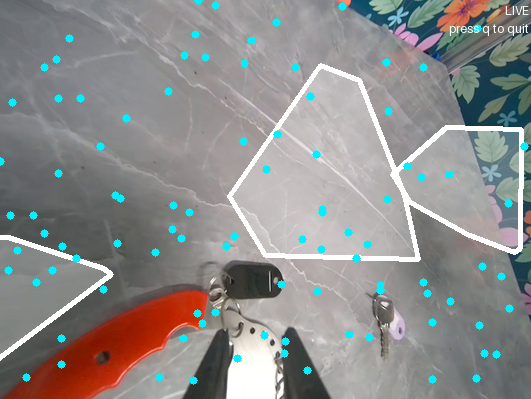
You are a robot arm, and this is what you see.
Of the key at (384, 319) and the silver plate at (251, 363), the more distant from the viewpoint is the key.
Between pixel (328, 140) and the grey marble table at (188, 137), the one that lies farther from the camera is pixel (328, 140).
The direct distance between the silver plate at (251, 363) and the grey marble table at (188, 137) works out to 6 inches.
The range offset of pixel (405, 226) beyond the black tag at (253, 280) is 5 inches.
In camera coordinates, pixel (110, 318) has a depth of 5 inches.
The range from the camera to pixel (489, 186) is 21 inches.
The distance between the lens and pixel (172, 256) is 6 inches.
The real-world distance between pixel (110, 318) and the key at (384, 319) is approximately 9 inches.
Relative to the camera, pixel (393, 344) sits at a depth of 9 inches.
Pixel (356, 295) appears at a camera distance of 9 inches.
